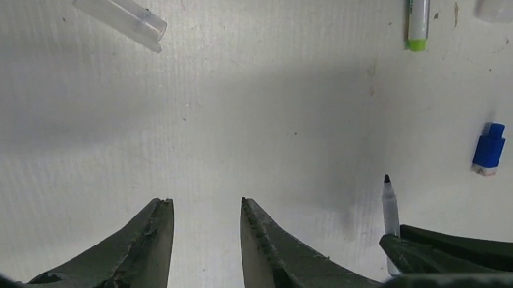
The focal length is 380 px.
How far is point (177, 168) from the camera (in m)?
0.215
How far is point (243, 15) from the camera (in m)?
0.195
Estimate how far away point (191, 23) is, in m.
0.188
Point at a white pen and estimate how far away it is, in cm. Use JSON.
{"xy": [390, 204], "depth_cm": 26.2}
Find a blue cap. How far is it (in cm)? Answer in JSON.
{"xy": [491, 144], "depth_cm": 28.1}
